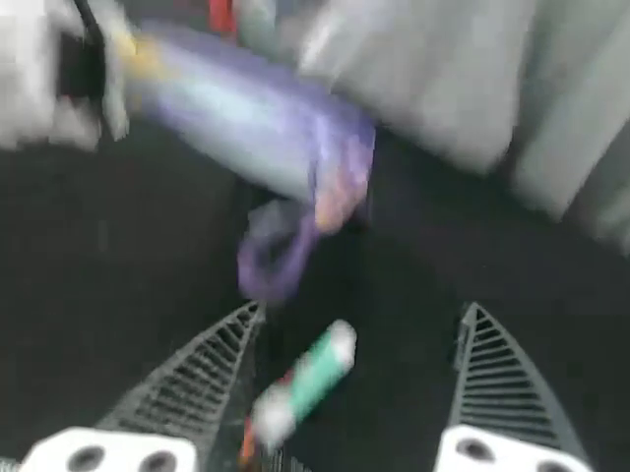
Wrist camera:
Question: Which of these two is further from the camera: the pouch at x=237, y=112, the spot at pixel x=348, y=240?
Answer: spot at pixel x=348, y=240

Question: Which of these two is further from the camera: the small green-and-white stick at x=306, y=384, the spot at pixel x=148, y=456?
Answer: small green-and-white stick at x=306, y=384

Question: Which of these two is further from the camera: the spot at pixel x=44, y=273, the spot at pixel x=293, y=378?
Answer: spot at pixel x=44, y=273

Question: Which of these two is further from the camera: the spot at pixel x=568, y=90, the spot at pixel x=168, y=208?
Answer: spot at pixel x=568, y=90

